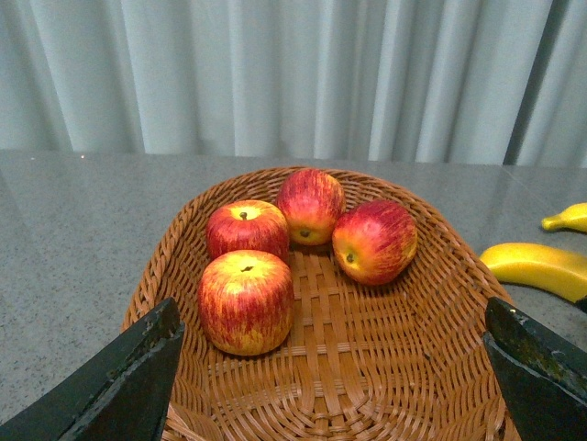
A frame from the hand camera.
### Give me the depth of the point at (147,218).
45.3 cm

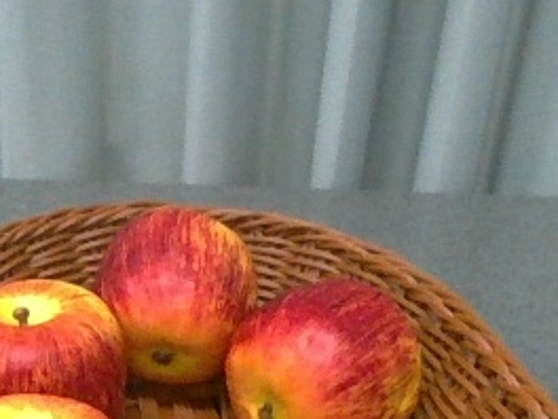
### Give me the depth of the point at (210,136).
66.0 cm

